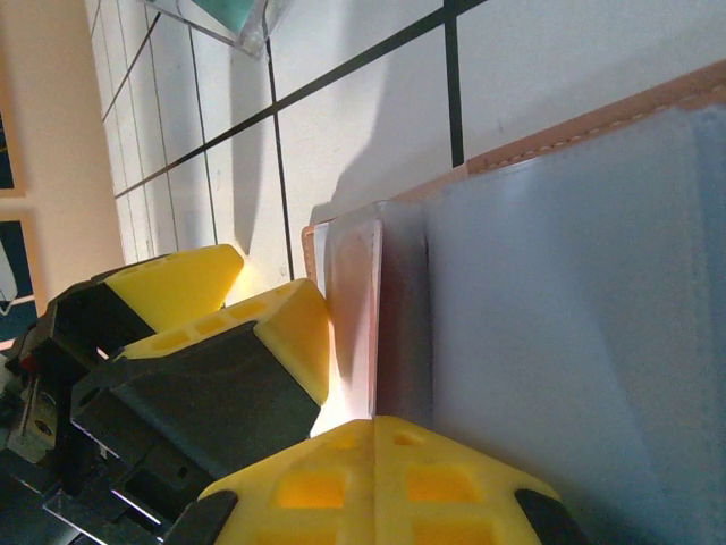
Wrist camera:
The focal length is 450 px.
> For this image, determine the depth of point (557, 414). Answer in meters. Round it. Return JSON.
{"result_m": 0.08}
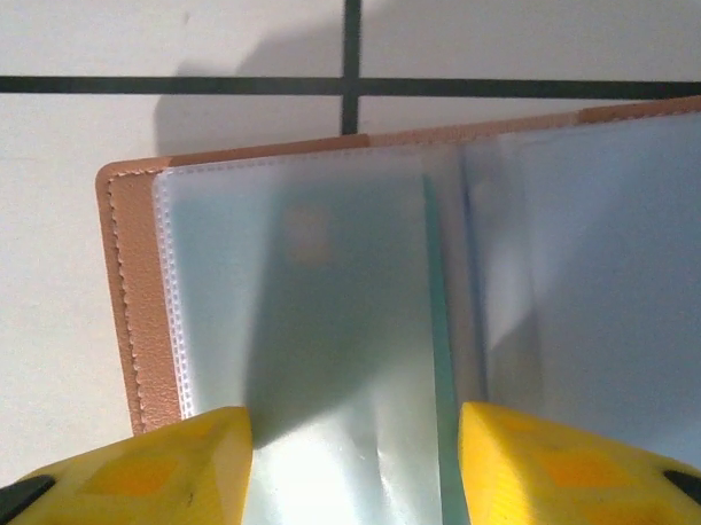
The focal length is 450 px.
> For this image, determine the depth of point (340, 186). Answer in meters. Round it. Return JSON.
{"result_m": 0.10}
